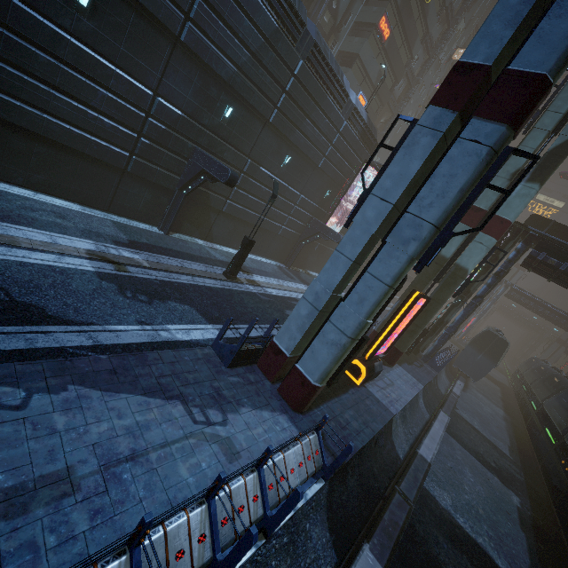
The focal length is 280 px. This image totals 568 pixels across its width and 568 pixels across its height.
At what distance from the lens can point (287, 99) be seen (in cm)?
1669

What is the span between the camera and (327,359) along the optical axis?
817 centimetres

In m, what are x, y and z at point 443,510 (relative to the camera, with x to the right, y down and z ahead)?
(5.80, 8.26, 10.34)

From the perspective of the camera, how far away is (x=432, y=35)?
39281mm

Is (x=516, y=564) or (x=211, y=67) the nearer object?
(x=516, y=564)

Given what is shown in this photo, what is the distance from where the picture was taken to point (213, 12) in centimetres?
1227

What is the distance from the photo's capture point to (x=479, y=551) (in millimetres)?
9555

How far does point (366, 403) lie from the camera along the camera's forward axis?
11789 millimetres

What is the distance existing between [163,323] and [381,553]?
8.26m

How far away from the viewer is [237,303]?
13320 millimetres

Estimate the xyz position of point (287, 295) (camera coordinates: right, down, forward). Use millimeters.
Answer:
(201, 776, 18391)

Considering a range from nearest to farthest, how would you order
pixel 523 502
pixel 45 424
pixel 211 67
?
pixel 45 424, pixel 211 67, pixel 523 502

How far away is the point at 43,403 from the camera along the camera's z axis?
5.12 m

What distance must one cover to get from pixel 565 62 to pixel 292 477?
10.5 meters

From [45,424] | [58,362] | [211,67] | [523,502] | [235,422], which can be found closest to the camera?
[45,424]

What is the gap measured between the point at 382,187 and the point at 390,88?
1478 inches

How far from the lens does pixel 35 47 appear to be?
971 cm

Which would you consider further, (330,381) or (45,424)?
(330,381)

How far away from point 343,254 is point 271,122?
1250 cm

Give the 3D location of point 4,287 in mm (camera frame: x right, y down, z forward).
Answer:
(-6749, 75, 6867)

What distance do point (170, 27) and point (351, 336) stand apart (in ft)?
45.8

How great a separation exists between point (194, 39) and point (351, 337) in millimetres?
13980
